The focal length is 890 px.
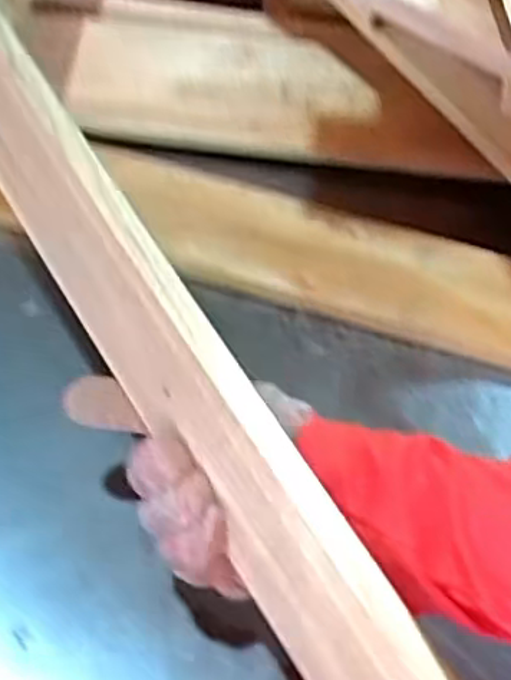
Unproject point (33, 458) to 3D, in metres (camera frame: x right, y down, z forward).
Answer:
(-0.128, 0.068, 0.510)

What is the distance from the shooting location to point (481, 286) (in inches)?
22.35

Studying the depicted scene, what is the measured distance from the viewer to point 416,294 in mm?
564

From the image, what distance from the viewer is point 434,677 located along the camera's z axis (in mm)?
292

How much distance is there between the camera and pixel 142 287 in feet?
1.224

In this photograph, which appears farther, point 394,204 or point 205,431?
point 394,204

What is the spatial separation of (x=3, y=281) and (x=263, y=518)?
1.008ft

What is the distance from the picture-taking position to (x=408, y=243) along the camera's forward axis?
58.6 centimetres

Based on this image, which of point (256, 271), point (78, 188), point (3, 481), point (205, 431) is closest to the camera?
point (205, 431)

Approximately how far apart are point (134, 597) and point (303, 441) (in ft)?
0.484

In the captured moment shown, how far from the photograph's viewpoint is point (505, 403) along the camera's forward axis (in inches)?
21.17

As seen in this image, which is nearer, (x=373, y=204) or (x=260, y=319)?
(x=260, y=319)

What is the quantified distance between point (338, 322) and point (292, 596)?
25.2 centimetres

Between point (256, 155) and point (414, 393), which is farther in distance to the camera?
point (256, 155)

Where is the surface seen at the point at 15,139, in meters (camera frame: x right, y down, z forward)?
(-0.113, -0.093, 0.434)

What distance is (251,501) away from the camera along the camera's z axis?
0.345 meters

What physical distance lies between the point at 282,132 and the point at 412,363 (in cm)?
19.5

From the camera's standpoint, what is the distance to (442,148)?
24.70 inches

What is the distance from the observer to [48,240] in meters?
0.442

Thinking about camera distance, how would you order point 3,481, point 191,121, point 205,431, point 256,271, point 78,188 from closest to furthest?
1. point 205,431
2. point 78,188
3. point 3,481
4. point 256,271
5. point 191,121

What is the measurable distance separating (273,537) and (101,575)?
15.9 cm

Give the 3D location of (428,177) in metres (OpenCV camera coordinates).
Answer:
(0.122, -0.114, 0.642)

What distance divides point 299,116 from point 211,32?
0.089m
